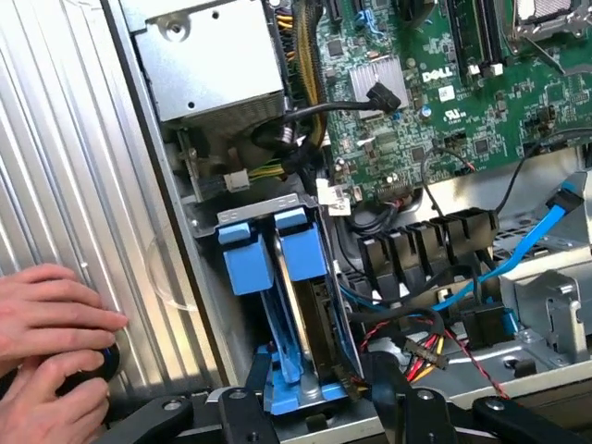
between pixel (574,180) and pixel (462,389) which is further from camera pixel (574,180)
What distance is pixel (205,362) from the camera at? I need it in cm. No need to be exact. roughly 38 centimeters
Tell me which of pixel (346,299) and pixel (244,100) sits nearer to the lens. pixel (244,100)
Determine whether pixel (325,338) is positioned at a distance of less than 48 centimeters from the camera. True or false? true
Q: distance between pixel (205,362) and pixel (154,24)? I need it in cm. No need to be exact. roughly 32 centimeters
